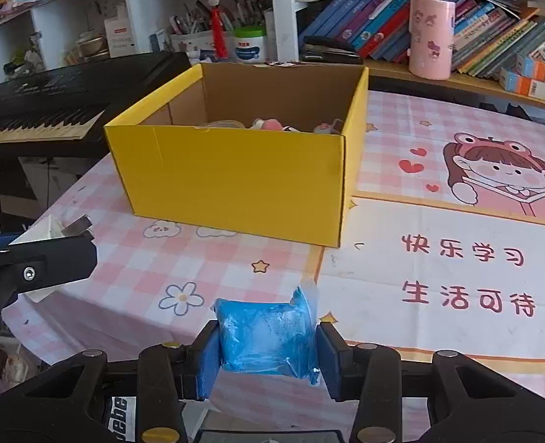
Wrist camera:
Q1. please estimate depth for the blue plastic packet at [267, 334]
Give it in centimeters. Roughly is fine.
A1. 13 centimeters

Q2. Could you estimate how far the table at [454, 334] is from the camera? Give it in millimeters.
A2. 259 millimeters

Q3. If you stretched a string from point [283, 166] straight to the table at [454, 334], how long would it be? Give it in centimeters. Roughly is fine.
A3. 20 centimeters

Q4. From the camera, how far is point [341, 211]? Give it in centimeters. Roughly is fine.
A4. 32 centimeters

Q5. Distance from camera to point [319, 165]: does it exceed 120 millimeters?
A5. Yes

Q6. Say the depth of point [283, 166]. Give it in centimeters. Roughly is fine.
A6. 30 centimeters

